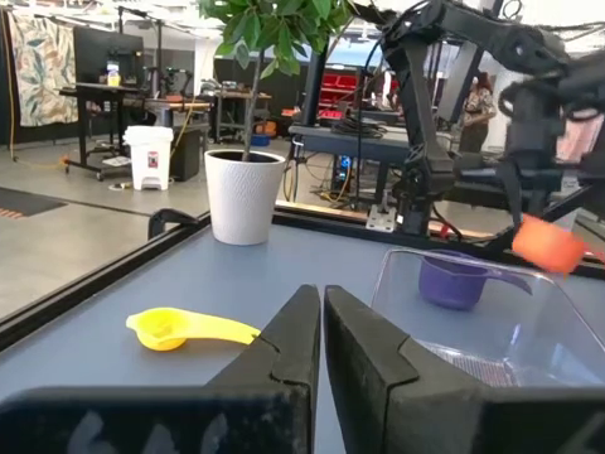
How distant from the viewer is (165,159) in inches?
161.55

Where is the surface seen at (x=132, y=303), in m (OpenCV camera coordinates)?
(-0.196, 0.088, 0.460)

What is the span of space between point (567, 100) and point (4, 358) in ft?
2.226

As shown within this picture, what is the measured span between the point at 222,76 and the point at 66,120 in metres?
2.382

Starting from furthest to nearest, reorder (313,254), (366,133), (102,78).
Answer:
(102,78), (366,133), (313,254)

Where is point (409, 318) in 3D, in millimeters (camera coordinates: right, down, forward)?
(128, 111, 499)

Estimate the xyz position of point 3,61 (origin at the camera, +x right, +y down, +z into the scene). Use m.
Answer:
(-3.752, -2.077, 4.908)

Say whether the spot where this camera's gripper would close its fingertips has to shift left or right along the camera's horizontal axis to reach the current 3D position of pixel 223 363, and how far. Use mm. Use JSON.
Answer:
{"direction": "left", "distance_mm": 80}

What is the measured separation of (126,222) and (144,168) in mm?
1092

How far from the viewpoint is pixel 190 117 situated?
16.130 ft

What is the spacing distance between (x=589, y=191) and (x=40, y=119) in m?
6.359

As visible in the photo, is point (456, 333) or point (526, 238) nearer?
point (456, 333)

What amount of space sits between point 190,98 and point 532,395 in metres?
5.390

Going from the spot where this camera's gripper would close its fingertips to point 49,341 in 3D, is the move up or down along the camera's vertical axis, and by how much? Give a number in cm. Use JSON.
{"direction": "down", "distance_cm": 9.0}

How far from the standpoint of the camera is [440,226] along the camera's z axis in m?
0.799

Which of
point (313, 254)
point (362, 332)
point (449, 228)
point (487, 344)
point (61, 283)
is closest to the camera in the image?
point (362, 332)

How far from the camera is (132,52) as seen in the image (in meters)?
4.542

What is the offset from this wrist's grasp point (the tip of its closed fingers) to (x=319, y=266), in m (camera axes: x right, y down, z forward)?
(0.019, 0.040, 0.510)

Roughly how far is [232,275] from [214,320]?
0.492ft

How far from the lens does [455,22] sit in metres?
0.652

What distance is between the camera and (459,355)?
0.433 m

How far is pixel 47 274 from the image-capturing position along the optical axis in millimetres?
2267

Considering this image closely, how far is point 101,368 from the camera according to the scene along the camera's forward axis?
353 millimetres

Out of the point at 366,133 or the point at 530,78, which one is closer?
the point at 530,78

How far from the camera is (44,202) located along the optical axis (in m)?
3.412

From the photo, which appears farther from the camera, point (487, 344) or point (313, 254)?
point (313, 254)

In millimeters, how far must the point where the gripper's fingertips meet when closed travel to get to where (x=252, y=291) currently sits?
421
